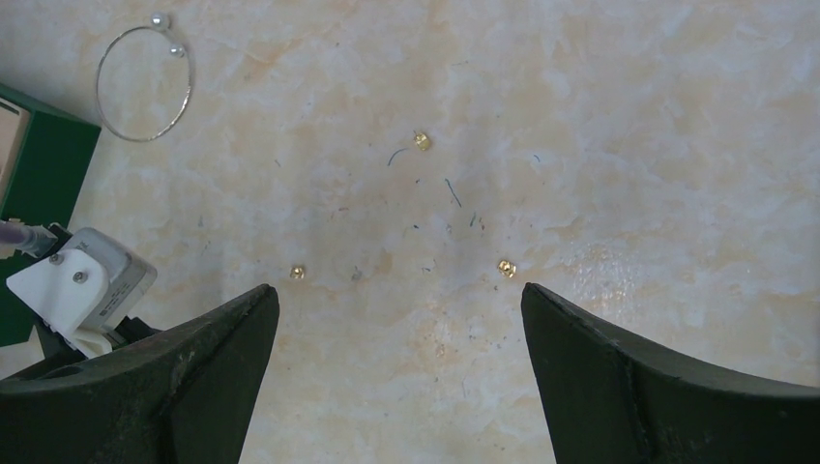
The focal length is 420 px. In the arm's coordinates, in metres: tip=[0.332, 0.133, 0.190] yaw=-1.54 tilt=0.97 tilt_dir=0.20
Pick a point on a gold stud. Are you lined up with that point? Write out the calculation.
Gold stud: pixel (508, 268)
Spot straight below the gripper: (458, 280)
Offset right in the picture ≈ 0.036 m
Offset up in the picture ≈ 0.009 m
Picture right, in the arm's axes = (cos(yaw), sin(yaw)) = (cos(-1.54), sin(-1.54)) = (0.031, -1.000)
Picture up, in the arm's axes = (-sin(yaw), cos(yaw)) = (1.000, 0.031)
Move = offset right * picture right + offset up * picture up = 0.036 * (0.031, -1.000) + 0.009 * (1.000, 0.031) = (0.010, -0.036) m
Target = tip + move = (0.332, 0.133) + (0.010, -0.036) = (0.342, 0.097) m
Distance to move = sqrt(0.010^2 + (-0.036)^2) = 0.037 m
Lined up (within 0.02 m)? 0.037 >= 0.02, so no
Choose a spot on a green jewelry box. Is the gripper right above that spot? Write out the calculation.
Green jewelry box: pixel (49, 140)
Spot straight below the gripper: (458, 280)
Offset right in the picture ≈ -0.353 m
Offset up in the picture ≈ 0.121 m
Picture right, in the arm's axes = (cos(yaw), sin(yaw)) = (cos(-1.54), sin(-1.54)) = (0.031, -1.000)
Picture up, in the arm's axes = (-sin(yaw), cos(yaw)) = (1.000, 0.031)
Move = offset right * picture right + offset up * picture up = -0.353 * (0.031, -1.000) + 0.121 * (1.000, 0.031) = (0.110, 0.357) m
Target = tip + move = (0.332, 0.133) + (0.110, 0.357) = (0.442, 0.490) m
Distance to move = sqrt(0.110^2 + 0.357^2) = 0.374 m
Lined up (within 0.02 m)? 0.374 >= 0.02, so no
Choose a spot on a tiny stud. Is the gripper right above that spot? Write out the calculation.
Tiny stud: pixel (297, 271)
Spot straight below the gripper: (458, 280)
Offset right in the picture ≈ -0.135 m
Offset up in the picture ≈ 0.007 m
Picture right, in the arm's axes = (cos(yaw), sin(yaw)) = (cos(-1.54), sin(-1.54)) = (0.031, -1.000)
Picture up, in the arm's axes = (-sin(yaw), cos(yaw)) = (1.000, 0.031)
Move = offset right * picture right + offset up * picture up = -0.135 * (0.031, -1.000) + 0.007 * (1.000, 0.031) = (0.003, 0.135) m
Target = tip + move = (0.332, 0.133) + (0.003, 0.135) = (0.335, 0.268) m
Distance to move = sqrt(0.003^2 + 0.135^2) = 0.135 m
Lined up (within 0.02 m)? 0.135 >= 0.02, so no
